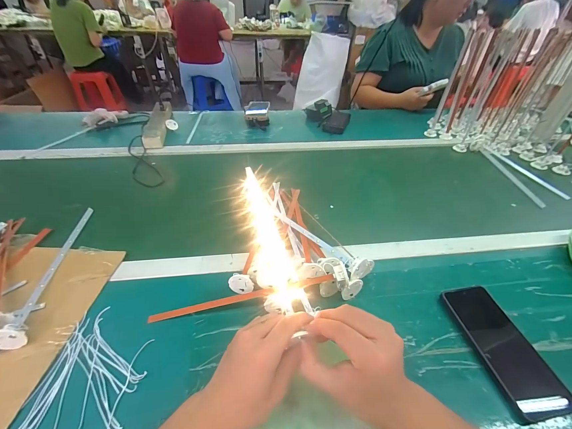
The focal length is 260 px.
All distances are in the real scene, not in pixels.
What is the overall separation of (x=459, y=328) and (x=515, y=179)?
0.54 metres

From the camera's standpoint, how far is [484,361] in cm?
33.5

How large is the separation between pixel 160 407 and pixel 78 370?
0.12m

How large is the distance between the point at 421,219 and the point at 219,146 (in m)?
0.60

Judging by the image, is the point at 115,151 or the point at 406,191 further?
the point at 115,151

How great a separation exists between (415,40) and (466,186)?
0.83 meters

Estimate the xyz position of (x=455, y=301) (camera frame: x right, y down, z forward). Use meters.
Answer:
(0.257, 0.132, 0.389)

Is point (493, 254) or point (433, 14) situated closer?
point (493, 254)

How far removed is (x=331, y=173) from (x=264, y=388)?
55.1 cm

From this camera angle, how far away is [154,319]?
1.191 ft

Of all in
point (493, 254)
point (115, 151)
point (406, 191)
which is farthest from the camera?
point (115, 151)

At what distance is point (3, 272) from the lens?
0.41 metres

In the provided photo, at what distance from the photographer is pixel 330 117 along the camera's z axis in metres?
0.96

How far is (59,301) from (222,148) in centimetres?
54.4

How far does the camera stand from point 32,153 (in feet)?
2.41

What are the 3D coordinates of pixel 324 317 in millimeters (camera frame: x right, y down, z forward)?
(38, 104, 258)

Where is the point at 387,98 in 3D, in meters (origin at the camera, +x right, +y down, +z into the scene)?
(0.438, -0.502, 1.109)

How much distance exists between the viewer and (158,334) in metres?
0.36

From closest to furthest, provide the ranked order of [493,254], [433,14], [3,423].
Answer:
[3,423]
[493,254]
[433,14]

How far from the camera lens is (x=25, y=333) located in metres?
0.34

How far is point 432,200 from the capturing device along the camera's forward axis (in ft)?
2.07

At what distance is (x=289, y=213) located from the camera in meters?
0.54

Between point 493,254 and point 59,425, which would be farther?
point 493,254
